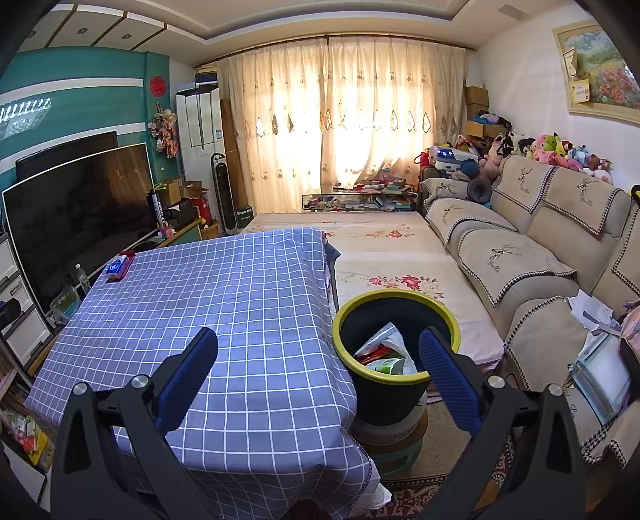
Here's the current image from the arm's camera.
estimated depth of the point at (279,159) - 2.8 metres
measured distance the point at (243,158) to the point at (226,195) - 0.7 metres
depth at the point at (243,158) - 2.8 metres
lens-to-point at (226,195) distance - 2.5 metres
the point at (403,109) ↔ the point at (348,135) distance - 0.7 metres
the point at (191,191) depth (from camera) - 2.2 metres
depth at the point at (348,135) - 2.6 metres
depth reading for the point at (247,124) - 2.6 metres
